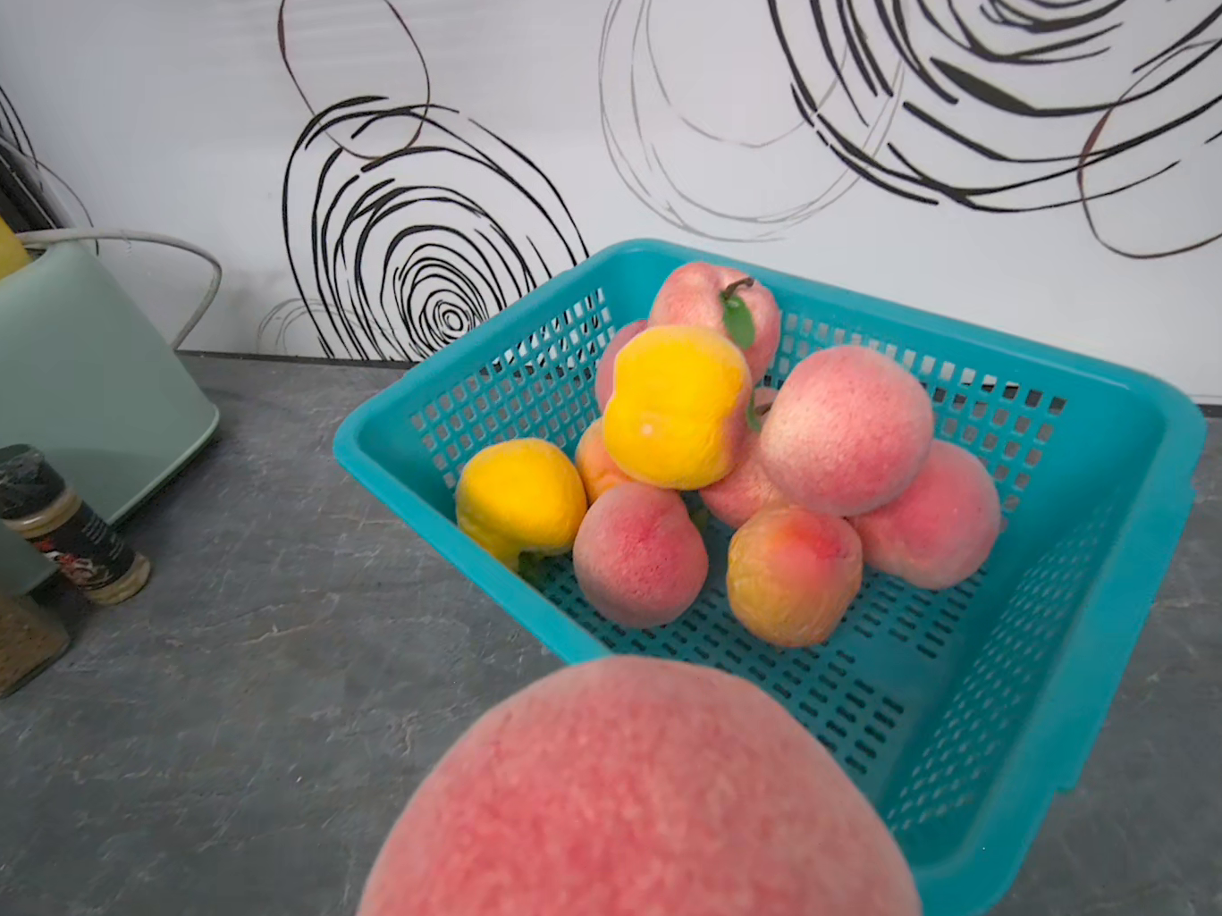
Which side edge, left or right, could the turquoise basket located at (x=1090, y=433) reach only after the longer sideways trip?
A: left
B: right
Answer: A
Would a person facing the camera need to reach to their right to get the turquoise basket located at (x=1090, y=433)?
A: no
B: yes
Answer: A
